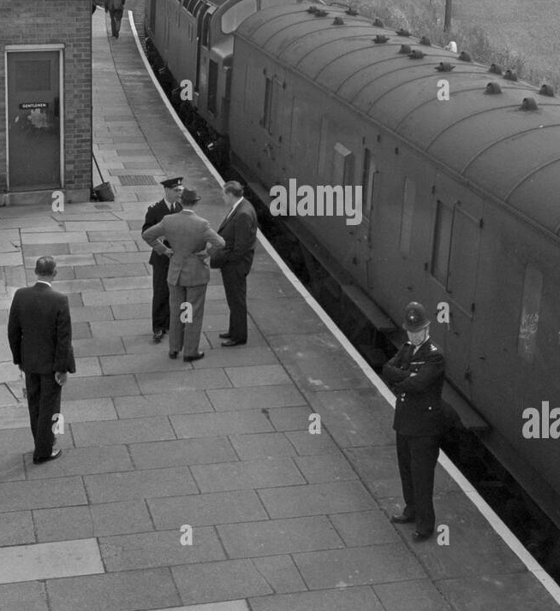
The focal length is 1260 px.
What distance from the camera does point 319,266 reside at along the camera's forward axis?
14.8 metres

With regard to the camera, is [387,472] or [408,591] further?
[387,472]

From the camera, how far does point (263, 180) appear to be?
1711cm

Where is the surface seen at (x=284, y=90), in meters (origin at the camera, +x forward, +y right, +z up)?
(15.79, 0.06, 2.73)

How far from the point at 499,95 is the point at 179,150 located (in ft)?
34.7

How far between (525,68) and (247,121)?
22.4 metres

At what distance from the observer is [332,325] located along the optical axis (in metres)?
13.1

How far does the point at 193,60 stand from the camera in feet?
75.2

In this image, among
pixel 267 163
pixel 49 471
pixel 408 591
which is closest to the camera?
pixel 408 591

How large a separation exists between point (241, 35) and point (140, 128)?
4866mm

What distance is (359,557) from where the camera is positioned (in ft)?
28.5

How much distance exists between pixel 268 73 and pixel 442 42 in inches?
946

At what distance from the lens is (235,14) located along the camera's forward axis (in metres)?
20.4

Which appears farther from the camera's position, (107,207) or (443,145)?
(107,207)

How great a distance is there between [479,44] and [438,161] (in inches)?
1194

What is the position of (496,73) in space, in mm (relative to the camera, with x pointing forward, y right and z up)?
(13298, 2317, 2491)

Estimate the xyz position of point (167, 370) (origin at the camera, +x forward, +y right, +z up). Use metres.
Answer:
(11.82, -1.05, -0.61)

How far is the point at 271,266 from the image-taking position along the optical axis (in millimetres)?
14981

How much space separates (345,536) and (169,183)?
4.20 meters

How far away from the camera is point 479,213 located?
31.5ft

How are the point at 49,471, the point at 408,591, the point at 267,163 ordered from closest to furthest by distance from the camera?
the point at 408,591
the point at 49,471
the point at 267,163

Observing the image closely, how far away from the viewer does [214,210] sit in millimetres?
17130

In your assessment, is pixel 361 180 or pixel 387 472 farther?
pixel 361 180
